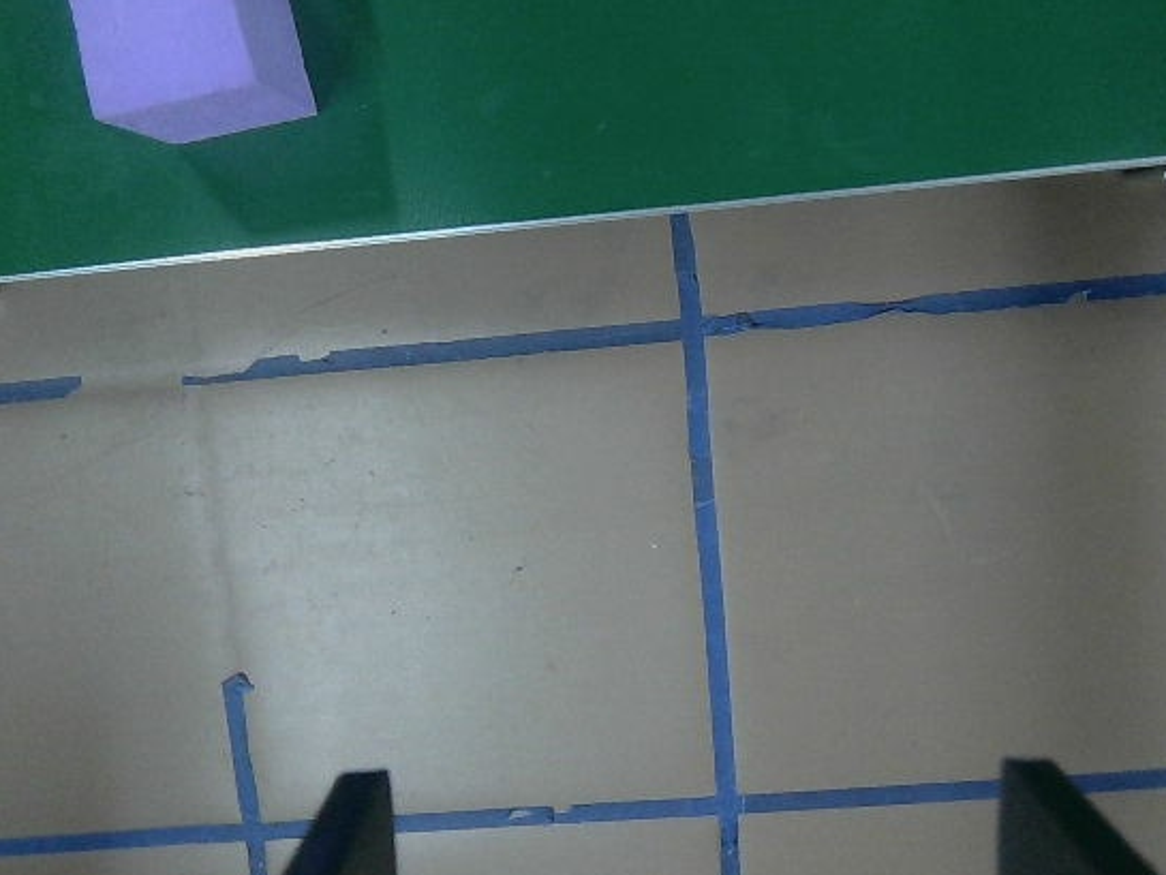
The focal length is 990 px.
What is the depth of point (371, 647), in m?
0.50
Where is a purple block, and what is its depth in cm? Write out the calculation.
Position in the image: (185, 33)
Edges: (79, 53), (290, 6)
Apparent span = sqrt((290 - 79)**2 + (53 - 6)**2) = 216 px
Actual span ~ 7.8 cm
Distance = focal length * actual span / apparent span = 990 * 7.8 / 216 = 35.8 cm
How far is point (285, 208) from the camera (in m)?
0.40
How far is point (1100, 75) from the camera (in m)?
0.38
